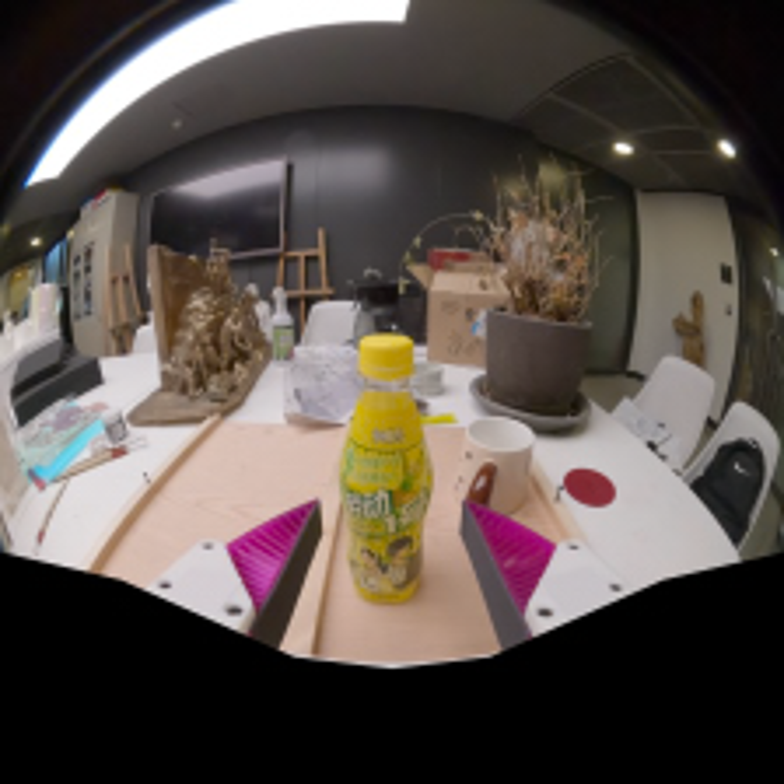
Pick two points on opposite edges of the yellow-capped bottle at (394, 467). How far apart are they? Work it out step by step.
Physical span: about 5.6 cm
Edges: (341, 467), (432, 467)
Span in the image = 432 - 341 = 91 px
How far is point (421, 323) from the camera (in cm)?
207.1
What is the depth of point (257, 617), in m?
0.06
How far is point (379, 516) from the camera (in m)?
0.18
